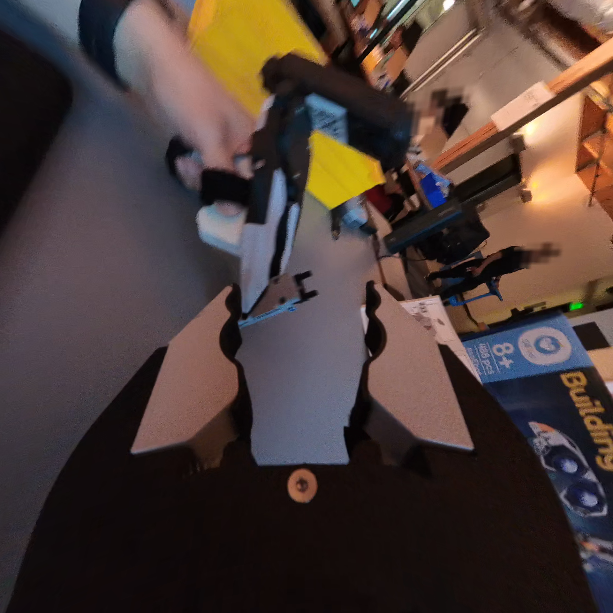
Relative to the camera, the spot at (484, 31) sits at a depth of 196.8 inches.
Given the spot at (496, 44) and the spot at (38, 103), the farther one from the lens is the spot at (496, 44).
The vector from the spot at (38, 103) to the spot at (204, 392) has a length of 8.4 inches.
